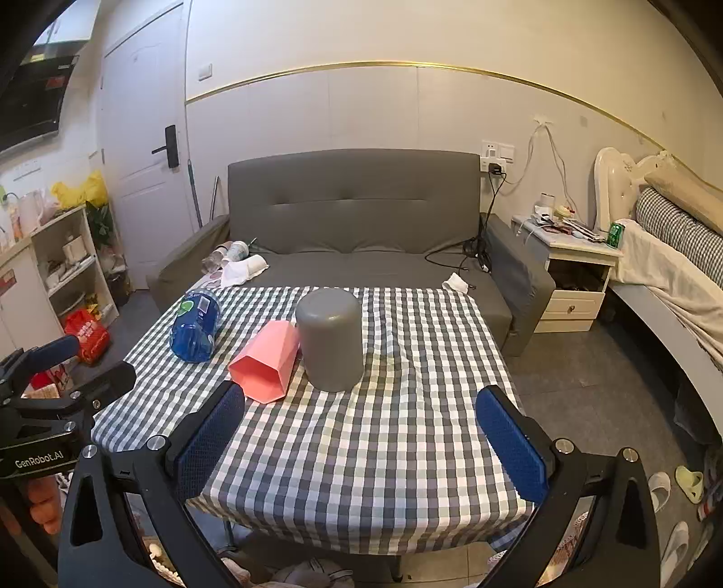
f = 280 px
Looking through the camera, pixel (x=420, y=518) is about 17.8cm away.
Seen from the camera, of pixel (x=415, y=120) and pixel (x=321, y=419) the further one is pixel (x=415, y=120).
Pixel (x=268, y=352) sits 28.6cm from the camera.
